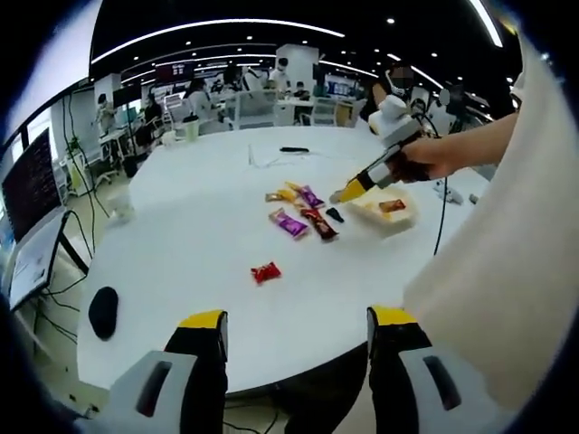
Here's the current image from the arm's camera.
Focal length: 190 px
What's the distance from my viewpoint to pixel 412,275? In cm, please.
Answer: 26.6 centimeters
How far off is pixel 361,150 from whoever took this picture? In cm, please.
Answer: 63.9 centimeters
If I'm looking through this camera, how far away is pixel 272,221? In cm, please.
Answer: 33.6 centimeters
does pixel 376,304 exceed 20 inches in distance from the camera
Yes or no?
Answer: No
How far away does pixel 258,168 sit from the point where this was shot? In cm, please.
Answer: 46.7 centimeters
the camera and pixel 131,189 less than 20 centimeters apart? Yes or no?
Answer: No
